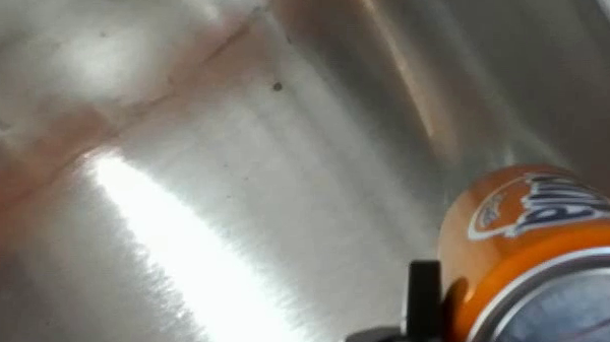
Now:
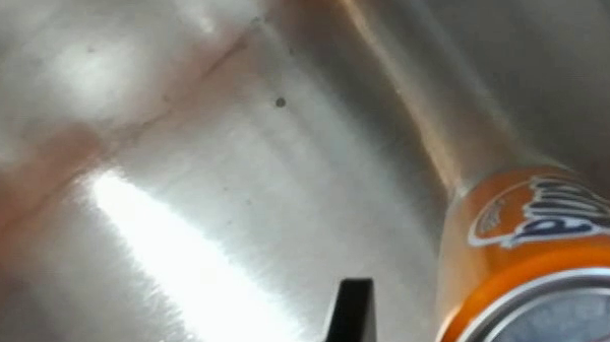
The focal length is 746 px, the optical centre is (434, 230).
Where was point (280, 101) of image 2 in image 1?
[277, 86]
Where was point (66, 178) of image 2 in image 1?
[75, 153]
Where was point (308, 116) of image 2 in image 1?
[304, 99]
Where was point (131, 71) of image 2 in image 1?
[139, 54]
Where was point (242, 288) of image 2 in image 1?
[237, 258]
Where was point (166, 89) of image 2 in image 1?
[169, 73]
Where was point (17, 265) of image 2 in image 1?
[28, 232]
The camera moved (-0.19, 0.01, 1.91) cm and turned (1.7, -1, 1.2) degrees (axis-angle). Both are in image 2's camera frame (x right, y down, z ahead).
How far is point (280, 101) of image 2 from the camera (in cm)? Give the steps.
In image 1: (277, 86)
Lens distortion: small
With the camera's turn undone = (277, 86) rotated by (-1.7, 1, -1.2) degrees = (289, 112)
Disparity in y = 112 - 101 = 11 px
Pixels from centre = 112 - 230 = -118 px
Depth = (focal length × move down - pixels from centre × move ahead) / disparity = (746 × 0.01 - (-118) × 1.91) / 11 = (7.46 - (-225.38)) / 11 = 232.84 / 11 = 21.2 cm
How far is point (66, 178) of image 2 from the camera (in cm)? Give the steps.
In image 1: (75, 153)
Lens distortion: small
With the camera's turn undone = (75, 153) rotated by (-1.7, 1, -1.2) degrees = (90, 183)
Disparity in x = 90 - 66 = 24 px
Pixels from centre = 90 - 434 = -344 px
Depth = (focal length × move right - pixels from centre × move ahead) / disparity = (746 × (-0.19) - (-344) × 1.91) / 24 = (-141.74 - (-657.04)) / 24 = 515.3 / 24 = 21.5 cm
